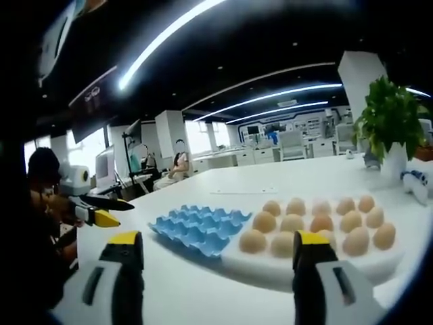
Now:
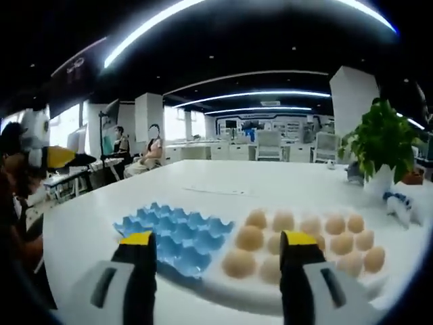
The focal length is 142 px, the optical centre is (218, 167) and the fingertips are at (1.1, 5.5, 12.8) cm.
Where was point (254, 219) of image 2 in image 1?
[268, 207]
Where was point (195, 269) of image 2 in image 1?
[216, 250]
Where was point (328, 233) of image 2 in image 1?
[337, 215]
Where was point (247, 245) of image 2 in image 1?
[261, 227]
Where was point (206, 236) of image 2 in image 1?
[229, 225]
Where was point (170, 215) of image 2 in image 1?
[198, 213]
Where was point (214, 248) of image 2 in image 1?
[234, 233]
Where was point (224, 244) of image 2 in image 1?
[242, 229]
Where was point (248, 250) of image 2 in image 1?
[262, 232]
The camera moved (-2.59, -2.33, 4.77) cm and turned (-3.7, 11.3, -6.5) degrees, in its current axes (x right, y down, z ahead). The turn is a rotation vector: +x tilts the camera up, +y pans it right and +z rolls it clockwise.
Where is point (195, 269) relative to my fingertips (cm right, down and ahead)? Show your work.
In image 1: (216, 250)
Lens distortion: too large to triangulate
Depth by eye ~ 15.9 cm
Right of the camera ~ -3.2 cm
Down from the camera ~ 14.1 cm
From the fingertips = (right, down, depth) - fingertips = (-3.2, 14.1, 15.9) - (1.1, 5.5, 12.8) = (-4.3, 8.6, 3.1) cm
If I closed now, would that point be between the fingertips? no
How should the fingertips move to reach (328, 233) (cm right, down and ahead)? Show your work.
In image 1: (337, 215)
Lens distortion: too large to triangulate
Depth by eye ~ 17.0 cm
Right of the camera ~ 19.0 cm
Down from the camera ~ 11.4 cm
From the fingertips = (right, down, depth) - fingertips = (19.0, 11.4, 17.0) - (1.1, 5.5, 12.8) = (17.9, 5.9, 4.2) cm
If I closed now, would that point be between the fingertips? no
